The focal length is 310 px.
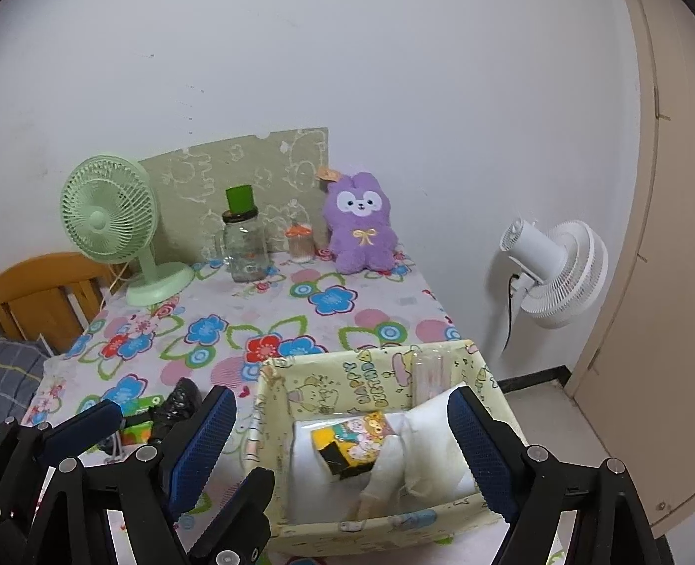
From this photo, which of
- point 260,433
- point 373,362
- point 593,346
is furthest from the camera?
point 593,346

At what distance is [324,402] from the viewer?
10.84 inches

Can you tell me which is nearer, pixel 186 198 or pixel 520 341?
pixel 186 198

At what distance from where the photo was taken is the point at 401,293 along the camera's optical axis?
20.89 inches

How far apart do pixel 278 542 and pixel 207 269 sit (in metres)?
0.628

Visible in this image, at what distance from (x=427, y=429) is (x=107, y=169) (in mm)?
573

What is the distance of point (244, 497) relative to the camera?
7.7 cm

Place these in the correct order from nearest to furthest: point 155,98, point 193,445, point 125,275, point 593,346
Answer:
point 193,445, point 155,98, point 125,275, point 593,346

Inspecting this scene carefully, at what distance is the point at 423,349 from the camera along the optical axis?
0.261 m

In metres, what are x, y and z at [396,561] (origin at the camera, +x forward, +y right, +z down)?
(0.168, 0.042, 0.224)

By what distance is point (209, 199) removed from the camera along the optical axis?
0.637 m

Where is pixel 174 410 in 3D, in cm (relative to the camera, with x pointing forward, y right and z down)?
(26.9, -18.6, 13.4)

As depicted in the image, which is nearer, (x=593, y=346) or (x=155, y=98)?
(x=155, y=98)

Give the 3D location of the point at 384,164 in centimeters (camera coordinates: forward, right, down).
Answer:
(65.2, 8.3, -26.6)

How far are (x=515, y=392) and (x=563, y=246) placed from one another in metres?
0.834

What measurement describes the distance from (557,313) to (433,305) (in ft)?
1.108

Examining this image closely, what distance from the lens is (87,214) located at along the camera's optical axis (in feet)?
1.241

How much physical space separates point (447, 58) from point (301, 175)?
1.465 feet

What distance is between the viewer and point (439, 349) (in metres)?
0.262

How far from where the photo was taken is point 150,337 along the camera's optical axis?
442 mm

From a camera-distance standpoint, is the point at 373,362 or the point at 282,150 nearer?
the point at 373,362

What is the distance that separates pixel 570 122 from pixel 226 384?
102.7 cm

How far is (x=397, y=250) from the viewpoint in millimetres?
687
